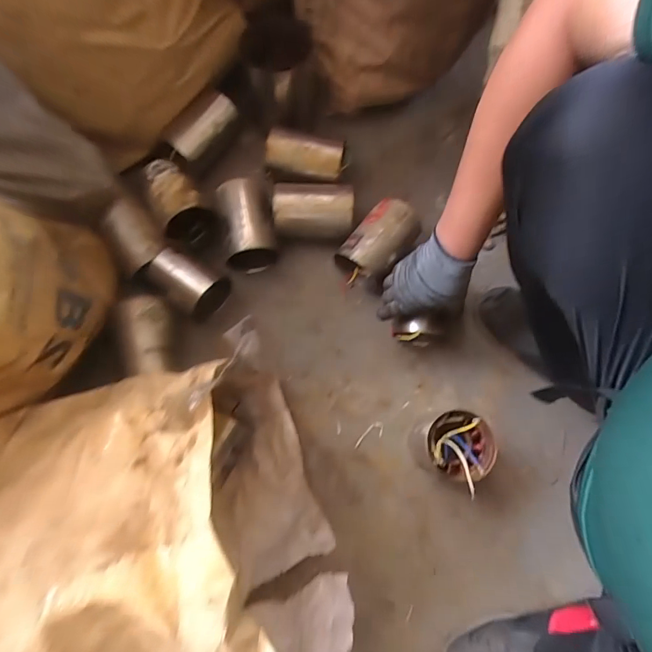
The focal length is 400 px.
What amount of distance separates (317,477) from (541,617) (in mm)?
368

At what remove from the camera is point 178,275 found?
2.082 ft

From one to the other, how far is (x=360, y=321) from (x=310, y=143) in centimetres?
32.2

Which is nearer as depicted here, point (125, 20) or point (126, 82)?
point (125, 20)

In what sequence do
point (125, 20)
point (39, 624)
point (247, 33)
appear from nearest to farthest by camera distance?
point (39, 624)
point (125, 20)
point (247, 33)

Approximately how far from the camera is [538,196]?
0.32 meters

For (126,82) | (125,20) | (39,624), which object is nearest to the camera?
(39,624)

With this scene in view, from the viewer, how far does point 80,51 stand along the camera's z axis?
0.56m

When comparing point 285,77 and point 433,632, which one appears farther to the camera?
point 285,77

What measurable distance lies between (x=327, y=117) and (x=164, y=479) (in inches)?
28.76

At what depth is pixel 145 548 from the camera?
34.1cm

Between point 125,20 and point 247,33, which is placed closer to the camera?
point 125,20

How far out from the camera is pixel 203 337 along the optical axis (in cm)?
65.8

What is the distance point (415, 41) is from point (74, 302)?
67.1 cm

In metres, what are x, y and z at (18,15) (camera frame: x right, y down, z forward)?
(-0.392, -0.396, 0.507)

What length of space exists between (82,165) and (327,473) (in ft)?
2.00

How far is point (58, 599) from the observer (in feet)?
1.02

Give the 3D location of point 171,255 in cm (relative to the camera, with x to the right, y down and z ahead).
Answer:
(-24.8, -11.2, 63.8)

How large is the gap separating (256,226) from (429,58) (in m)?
0.44

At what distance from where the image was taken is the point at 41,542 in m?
0.34

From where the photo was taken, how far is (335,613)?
488mm

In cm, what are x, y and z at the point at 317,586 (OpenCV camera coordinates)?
(-1.2, 34.9, 53.2)

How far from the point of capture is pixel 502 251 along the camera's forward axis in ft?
2.38
